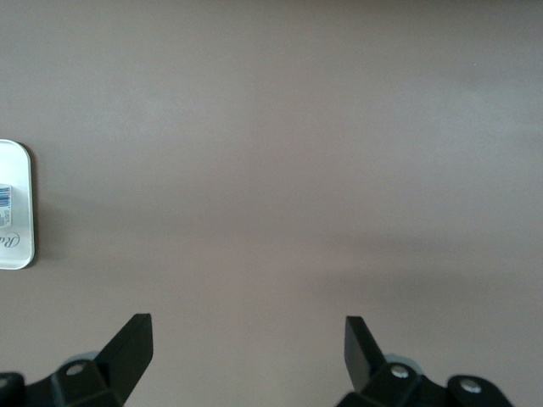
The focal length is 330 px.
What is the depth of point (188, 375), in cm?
60.7
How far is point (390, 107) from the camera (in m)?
0.539
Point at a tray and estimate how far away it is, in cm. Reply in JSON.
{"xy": [15, 201], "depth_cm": 55.0}
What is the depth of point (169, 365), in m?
0.604
